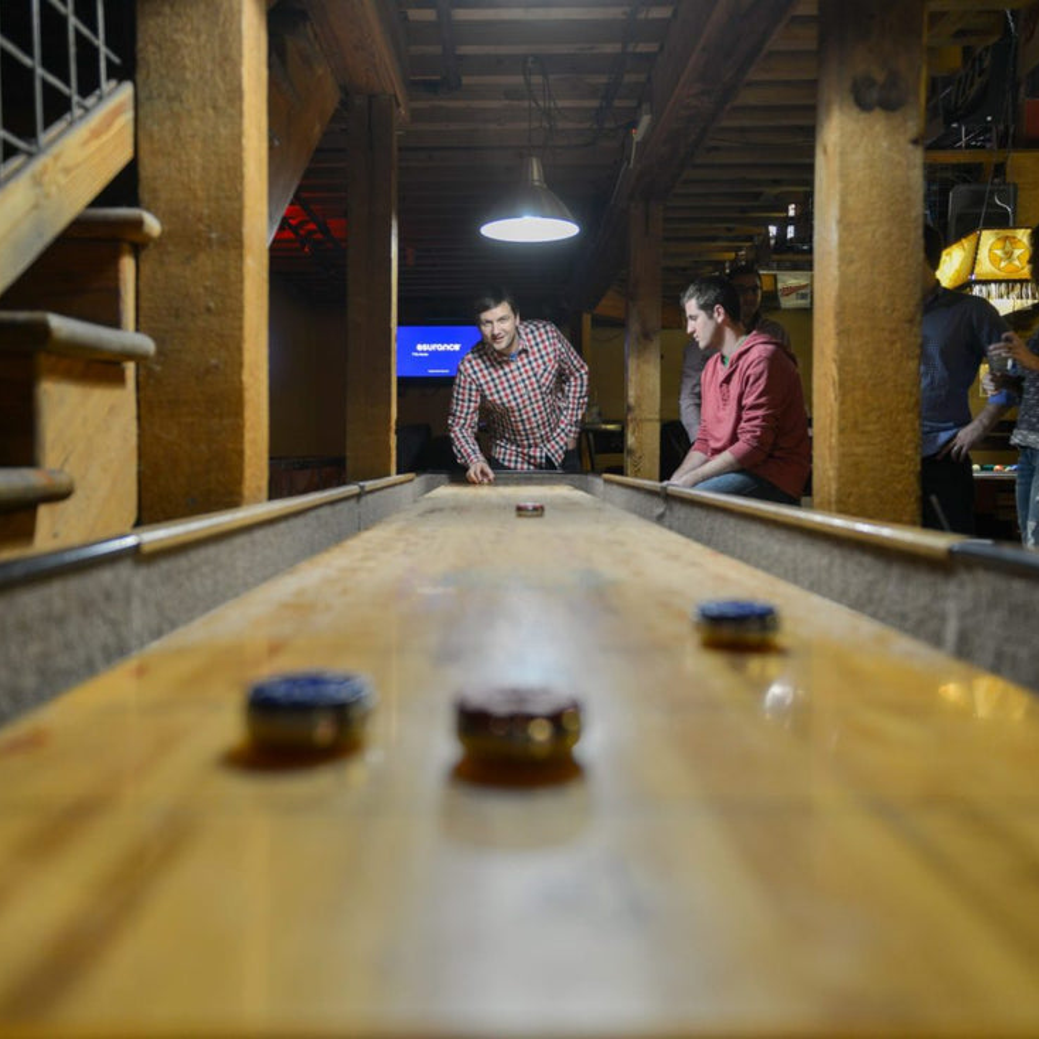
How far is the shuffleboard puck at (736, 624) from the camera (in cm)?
127.4
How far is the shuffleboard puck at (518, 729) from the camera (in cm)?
78.4
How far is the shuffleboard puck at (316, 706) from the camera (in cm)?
81.8
